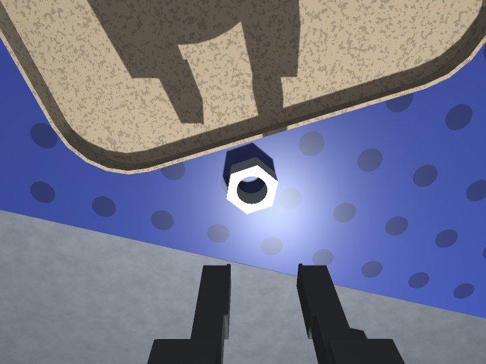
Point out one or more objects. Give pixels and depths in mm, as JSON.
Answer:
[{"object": "nut", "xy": [256, 197], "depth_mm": 216}]

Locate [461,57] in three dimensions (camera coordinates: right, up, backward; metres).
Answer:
(0.128, 0.073, -0.177)

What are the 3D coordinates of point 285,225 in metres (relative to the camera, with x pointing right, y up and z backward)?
(0.033, -0.034, -0.236)

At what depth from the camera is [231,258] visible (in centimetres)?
24.8

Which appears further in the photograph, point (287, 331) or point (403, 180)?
point (287, 331)

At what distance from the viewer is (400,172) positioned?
21.9cm

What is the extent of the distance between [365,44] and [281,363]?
154.3cm

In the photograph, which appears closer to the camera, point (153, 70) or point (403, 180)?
point (153, 70)

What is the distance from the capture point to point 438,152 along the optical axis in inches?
8.37

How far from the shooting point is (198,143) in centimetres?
20.5

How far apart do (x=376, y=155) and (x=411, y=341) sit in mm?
1511

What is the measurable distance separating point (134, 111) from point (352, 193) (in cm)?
16.4

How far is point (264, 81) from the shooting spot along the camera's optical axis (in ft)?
0.622

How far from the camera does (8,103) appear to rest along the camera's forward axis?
0.196 m

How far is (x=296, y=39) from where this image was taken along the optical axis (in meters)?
0.180

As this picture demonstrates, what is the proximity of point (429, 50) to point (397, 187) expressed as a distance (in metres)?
0.093

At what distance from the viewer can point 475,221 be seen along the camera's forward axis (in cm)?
23.6

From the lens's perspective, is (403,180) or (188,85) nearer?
(188,85)
